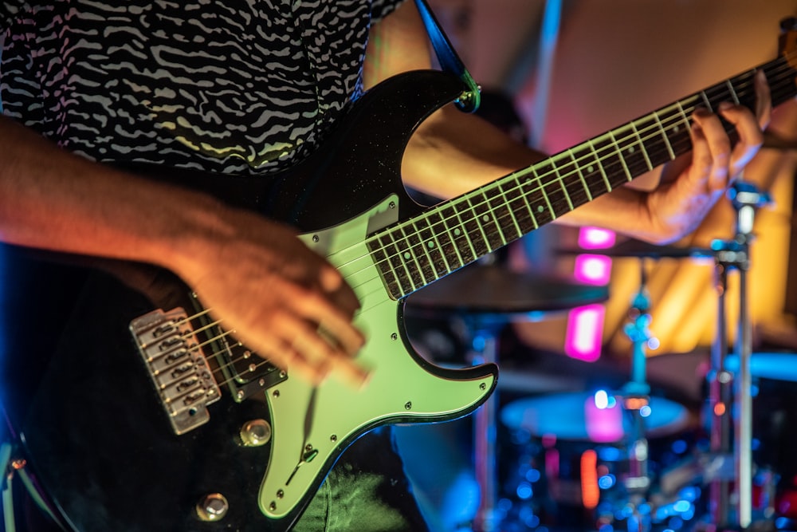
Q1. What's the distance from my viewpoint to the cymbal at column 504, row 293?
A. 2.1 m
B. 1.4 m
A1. A.

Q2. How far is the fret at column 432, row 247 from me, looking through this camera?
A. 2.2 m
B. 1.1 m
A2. B.

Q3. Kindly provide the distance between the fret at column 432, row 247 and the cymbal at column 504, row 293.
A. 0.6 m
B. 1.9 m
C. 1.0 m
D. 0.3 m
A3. C.

